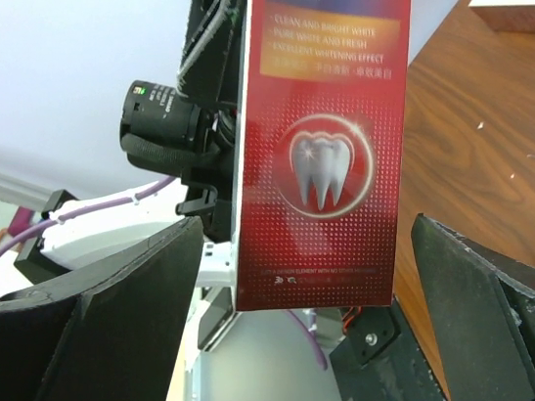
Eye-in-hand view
lateral delta fingertips to the red rectangular cardboard toothpaste carton near (322, 85)
5 millimeters right
